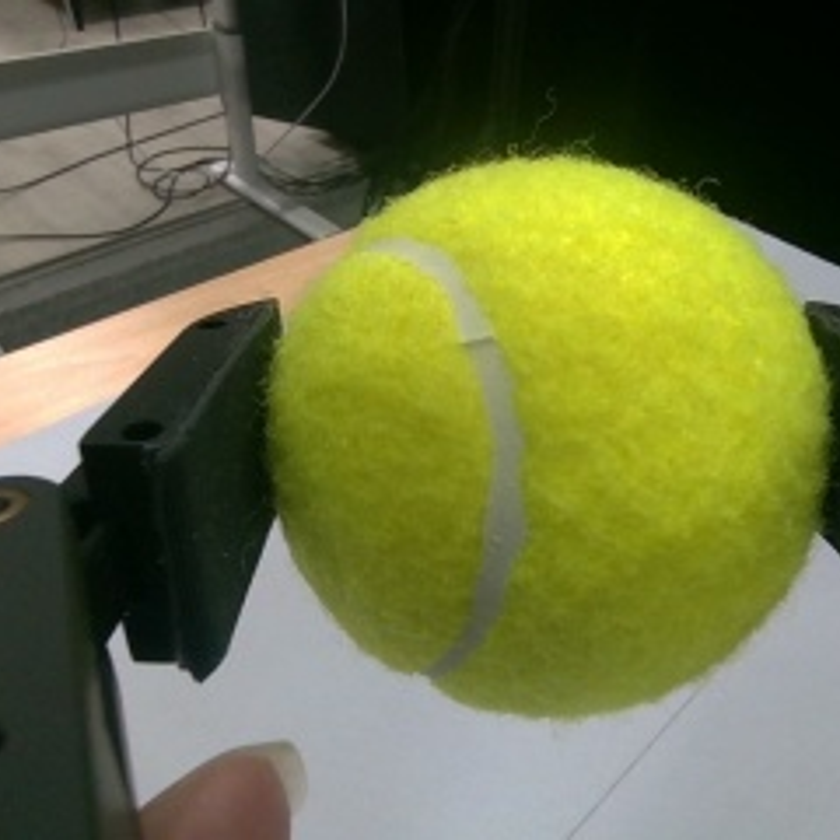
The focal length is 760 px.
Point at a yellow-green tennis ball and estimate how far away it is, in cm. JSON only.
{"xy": [547, 428], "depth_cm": 8.1}
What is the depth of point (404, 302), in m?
0.086
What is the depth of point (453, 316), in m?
0.083
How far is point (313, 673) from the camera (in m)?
0.282
